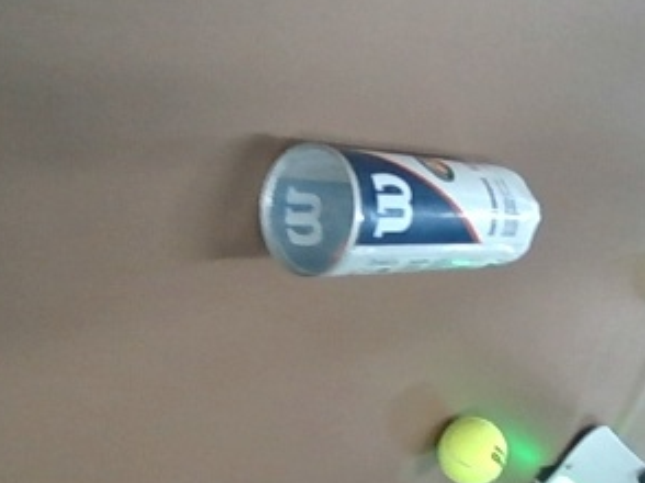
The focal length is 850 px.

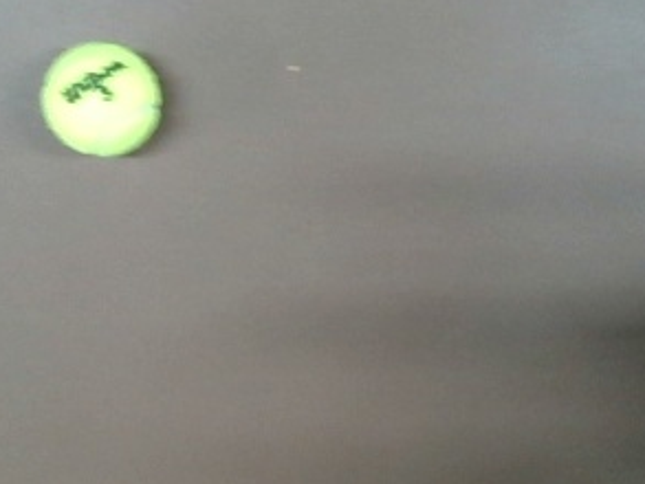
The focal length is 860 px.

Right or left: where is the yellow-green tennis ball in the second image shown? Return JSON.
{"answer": "left"}
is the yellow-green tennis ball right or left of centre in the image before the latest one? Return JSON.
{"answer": "right"}
